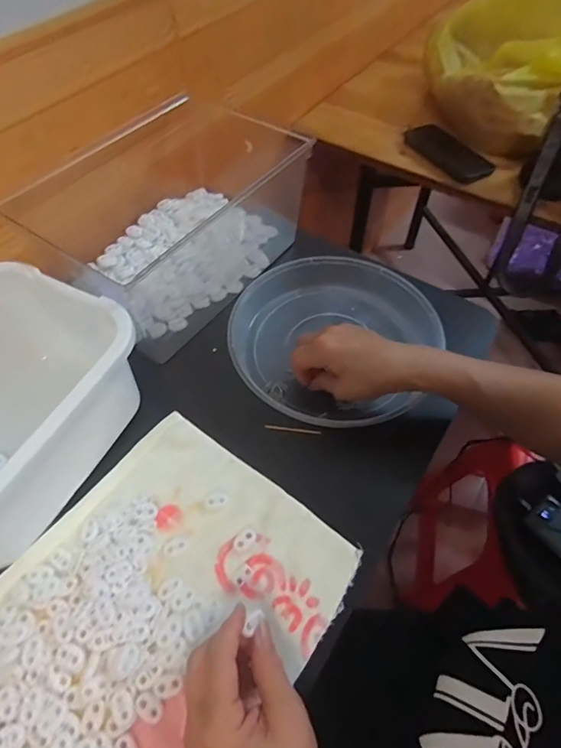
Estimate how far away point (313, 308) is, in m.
0.48
